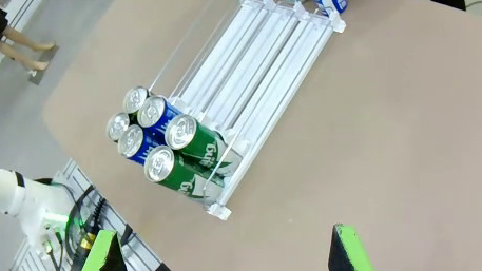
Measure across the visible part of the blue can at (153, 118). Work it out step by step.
Physical size ≈ 4.9 cm
Endpoints: (146, 128), (167, 101)
Size in the image = √((167 - 146)² + (128 - 101)²) = 34 px
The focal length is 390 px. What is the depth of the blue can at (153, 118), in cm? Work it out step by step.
Depth = focal length × physical size / size in the image = 390 × 4.9 / 34 = 56.2 cm
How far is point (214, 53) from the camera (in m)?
0.742
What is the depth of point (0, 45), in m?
2.832
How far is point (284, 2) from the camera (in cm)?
70.9
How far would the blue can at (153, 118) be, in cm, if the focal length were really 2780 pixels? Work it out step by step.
Depth = focal length × physical size / size in the image = 2780 × 4.9 / 34 = 400.6 cm
